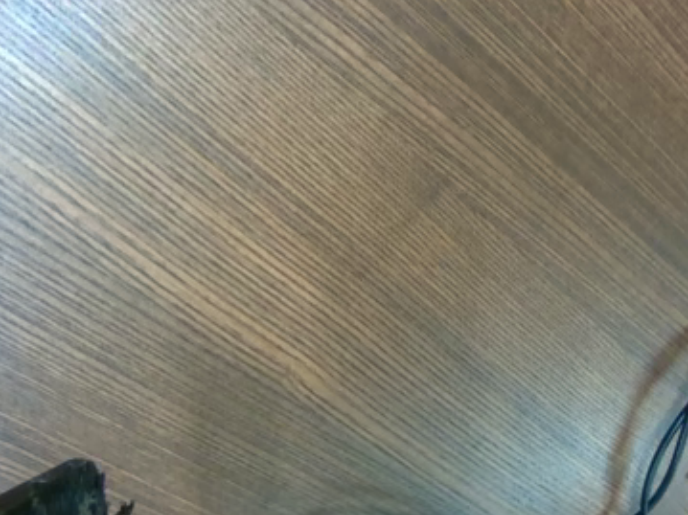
measured depth of the point at (x=472, y=311): 25 centimeters
the point at (x=89, y=224) camera depth: 22 centimeters
the point at (x=39, y=215) range from camera: 21 centimeters
the point at (x=296, y=41) depth from viewpoint: 22 centimeters
the point at (x=117, y=85) depth: 21 centimeters
depth of the point at (x=50, y=6): 20 centimeters
